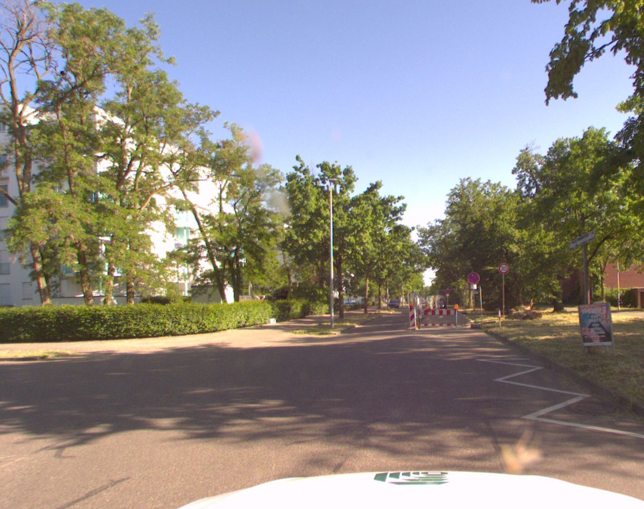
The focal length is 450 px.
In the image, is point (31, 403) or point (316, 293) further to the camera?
point (316, 293)

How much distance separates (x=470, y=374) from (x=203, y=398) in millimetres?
4969

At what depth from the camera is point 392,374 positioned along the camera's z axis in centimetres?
910

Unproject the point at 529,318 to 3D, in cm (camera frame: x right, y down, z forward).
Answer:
(1186, 355, 2394)

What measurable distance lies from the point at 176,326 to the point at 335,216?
1310cm

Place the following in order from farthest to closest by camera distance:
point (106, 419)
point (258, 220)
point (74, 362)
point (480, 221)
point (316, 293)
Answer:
point (316, 293)
point (258, 220)
point (480, 221)
point (74, 362)
point (106, 419)

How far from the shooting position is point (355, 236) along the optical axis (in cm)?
3456

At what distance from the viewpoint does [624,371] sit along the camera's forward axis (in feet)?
22.7

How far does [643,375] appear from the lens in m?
6.33

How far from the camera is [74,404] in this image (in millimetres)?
8491

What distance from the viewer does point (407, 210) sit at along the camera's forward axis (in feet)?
107

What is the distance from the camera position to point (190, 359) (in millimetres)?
14630

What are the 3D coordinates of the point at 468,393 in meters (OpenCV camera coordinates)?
(2.38, 2.21, 6.90)

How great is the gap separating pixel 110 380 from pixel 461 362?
316 inches

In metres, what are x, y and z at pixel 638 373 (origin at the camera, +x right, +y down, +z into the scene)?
(5.18, 1.90, 6.49)

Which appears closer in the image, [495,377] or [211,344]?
[495,377]

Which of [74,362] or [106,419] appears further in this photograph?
[74,362]

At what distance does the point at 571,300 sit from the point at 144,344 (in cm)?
5146

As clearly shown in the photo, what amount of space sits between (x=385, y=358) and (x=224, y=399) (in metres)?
5.14

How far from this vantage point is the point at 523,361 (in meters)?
9.96

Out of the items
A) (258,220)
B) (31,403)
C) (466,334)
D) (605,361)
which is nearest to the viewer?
(605,361)

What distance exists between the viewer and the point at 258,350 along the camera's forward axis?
16.8 metres

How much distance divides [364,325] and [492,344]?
57.9ft
